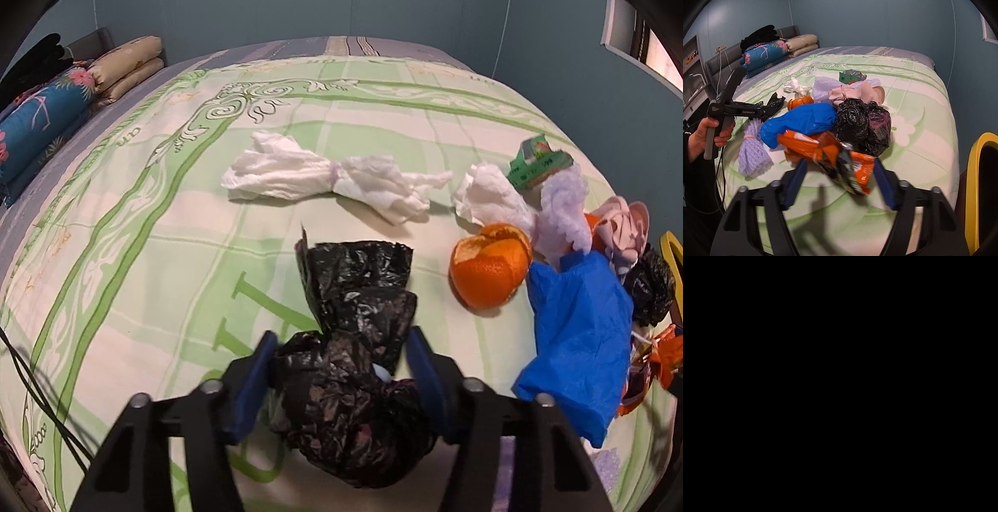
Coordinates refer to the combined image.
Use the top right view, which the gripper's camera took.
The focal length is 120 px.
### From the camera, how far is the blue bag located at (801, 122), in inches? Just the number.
7.4

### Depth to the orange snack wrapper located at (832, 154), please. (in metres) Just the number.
0.112

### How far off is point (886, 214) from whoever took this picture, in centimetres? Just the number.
9.5

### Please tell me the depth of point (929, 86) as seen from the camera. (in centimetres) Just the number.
26.7

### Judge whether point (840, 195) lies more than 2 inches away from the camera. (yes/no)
yes

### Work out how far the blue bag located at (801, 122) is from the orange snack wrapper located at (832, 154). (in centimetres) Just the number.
9.9

